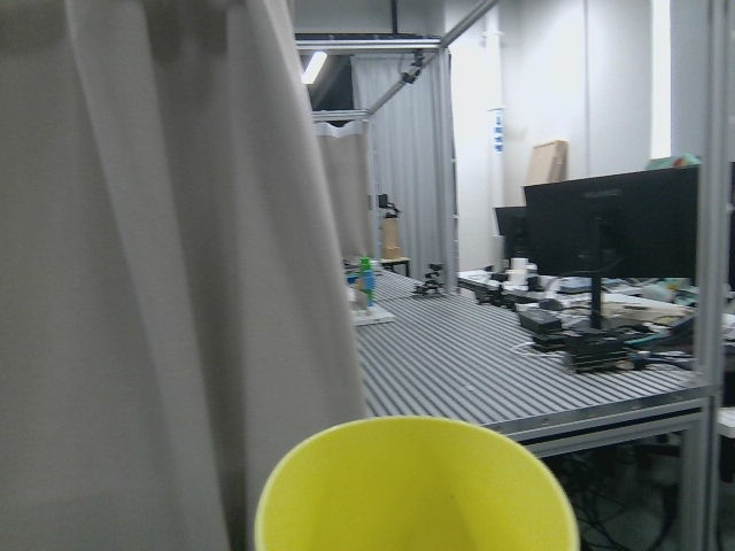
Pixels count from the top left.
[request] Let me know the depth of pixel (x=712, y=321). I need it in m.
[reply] 0.937 m.
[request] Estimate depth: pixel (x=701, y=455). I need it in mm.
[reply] 949 mm.
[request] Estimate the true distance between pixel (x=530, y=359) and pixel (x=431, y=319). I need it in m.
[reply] 0.534 m.
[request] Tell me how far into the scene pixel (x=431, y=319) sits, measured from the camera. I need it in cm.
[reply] 166.7 cm.
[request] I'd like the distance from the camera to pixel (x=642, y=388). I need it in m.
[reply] 0.962 m.
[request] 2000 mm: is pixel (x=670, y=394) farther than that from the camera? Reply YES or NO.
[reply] NO.
